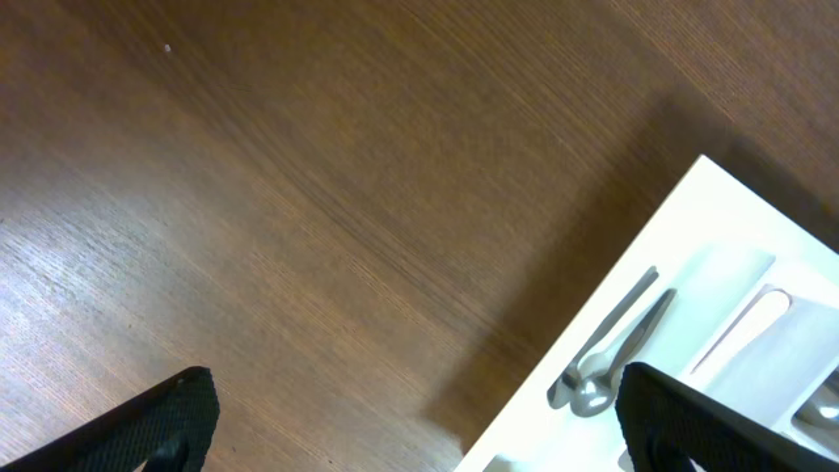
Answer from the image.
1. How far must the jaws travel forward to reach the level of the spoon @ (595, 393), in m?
0.190 meters
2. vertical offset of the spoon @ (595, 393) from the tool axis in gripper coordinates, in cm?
down 20.1 centimeters
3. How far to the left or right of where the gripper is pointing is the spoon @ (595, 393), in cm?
right 14.6 centimeters
